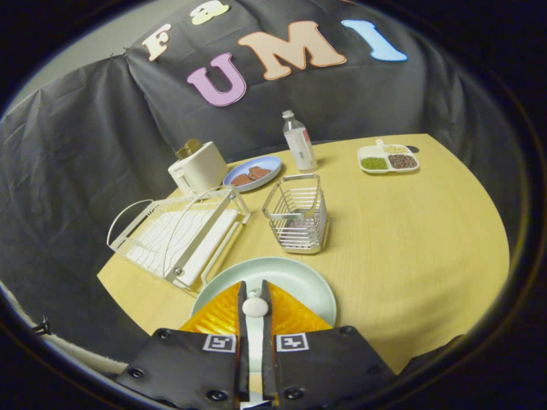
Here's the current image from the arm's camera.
> Say which is nearer to the lens: pixel (135, 293) or pixel (378, 312).
pixel (378, 312)
> Estimate the distance that separates pixel (348, 206) and pixel (378, 312). (in inches)
9.2 in
> Quick one: pixel (111, 137) nearer the lens than pixel (348, 206)?
no
> Judging by depth only, is pixel (209, 208) nearer to the viewer than pixel (107, 227)?
yes
> Estimate how far pixel (209, 208) lies from pixel (111, 137) in the physical scene. (in inches)
34.2 in
> Give me the depth of pixel (159, 311). (in inches)
10.2 in
